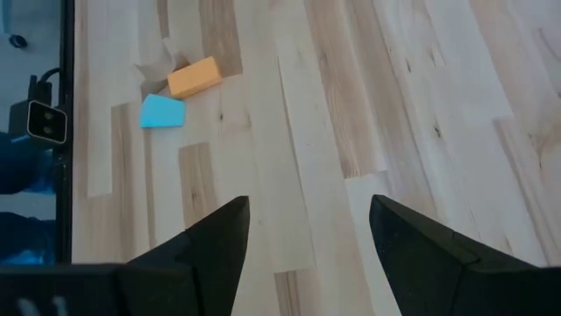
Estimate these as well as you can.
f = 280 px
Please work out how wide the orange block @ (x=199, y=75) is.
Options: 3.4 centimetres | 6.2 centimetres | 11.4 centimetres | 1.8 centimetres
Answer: 3.4 centimetres
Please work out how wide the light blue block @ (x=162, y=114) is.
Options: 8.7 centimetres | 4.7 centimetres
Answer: 4.7 centimetres
